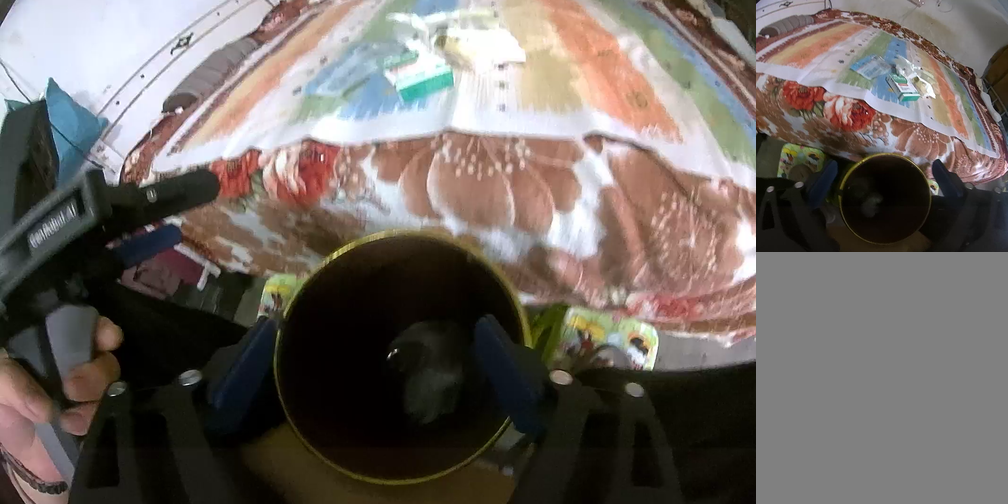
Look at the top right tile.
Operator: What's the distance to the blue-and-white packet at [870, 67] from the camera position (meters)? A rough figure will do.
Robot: 0.35 m.
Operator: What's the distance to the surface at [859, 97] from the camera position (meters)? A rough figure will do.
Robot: 0.27 m.
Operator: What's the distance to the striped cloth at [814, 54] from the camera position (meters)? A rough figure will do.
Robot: 0.32 m.
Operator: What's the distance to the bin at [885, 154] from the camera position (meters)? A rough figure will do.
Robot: 0.30 m.
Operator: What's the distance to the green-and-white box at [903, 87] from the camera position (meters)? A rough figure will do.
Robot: 0.33 m.
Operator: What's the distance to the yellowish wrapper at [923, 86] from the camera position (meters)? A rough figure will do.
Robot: 0.37 m.
